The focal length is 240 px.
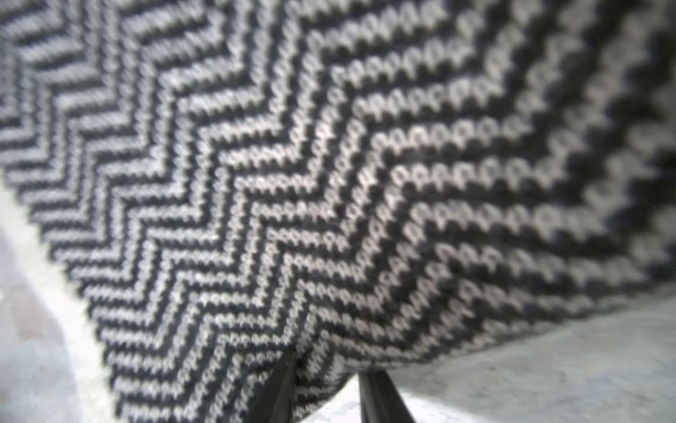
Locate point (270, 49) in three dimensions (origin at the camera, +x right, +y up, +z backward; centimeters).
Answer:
(-1.7, 4.5, -6.8)

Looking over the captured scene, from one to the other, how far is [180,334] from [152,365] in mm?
24

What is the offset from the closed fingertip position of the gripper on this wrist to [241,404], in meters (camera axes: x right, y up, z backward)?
(-0.039, -0.023, -0.004)

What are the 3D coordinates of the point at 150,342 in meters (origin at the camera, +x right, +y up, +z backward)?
(-0.082, -0.053, -0.107)

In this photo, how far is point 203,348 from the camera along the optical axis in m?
0.102

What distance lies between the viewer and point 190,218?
90 mm

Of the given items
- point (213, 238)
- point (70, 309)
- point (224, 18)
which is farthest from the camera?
point (70, 309)

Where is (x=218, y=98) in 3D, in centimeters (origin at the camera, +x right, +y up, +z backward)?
(-3.6, 3.5, -7.6)

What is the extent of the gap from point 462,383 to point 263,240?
92 millimetres

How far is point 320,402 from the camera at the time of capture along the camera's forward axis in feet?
0.299

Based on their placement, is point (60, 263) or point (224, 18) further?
point (60, 263)

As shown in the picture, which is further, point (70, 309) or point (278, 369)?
point (70, 309)

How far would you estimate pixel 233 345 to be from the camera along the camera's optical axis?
99 mm

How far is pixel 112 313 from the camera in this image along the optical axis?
108 millimetres

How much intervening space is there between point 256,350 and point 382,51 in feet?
0.351

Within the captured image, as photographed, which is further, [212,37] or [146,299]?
[146,299]

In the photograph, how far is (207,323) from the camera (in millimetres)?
100

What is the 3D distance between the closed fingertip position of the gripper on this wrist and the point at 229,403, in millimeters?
51

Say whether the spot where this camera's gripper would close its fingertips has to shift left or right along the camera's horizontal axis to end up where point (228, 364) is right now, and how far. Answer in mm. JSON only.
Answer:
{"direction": "left", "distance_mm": 44}

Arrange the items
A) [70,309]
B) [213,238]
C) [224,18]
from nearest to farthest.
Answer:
1. [224,18]
2. [213,238]
3. [70,309]

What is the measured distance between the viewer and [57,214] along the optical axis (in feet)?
0.326

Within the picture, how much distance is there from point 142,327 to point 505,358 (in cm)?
15.0

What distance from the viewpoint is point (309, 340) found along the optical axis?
3.58 inches

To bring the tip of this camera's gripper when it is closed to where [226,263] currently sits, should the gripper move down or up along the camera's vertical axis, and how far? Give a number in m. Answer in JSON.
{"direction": "up", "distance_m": 0.034}

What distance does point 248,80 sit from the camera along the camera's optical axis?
72 millimetres

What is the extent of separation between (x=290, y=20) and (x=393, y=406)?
0.334 feet

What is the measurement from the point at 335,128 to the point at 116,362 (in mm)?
144
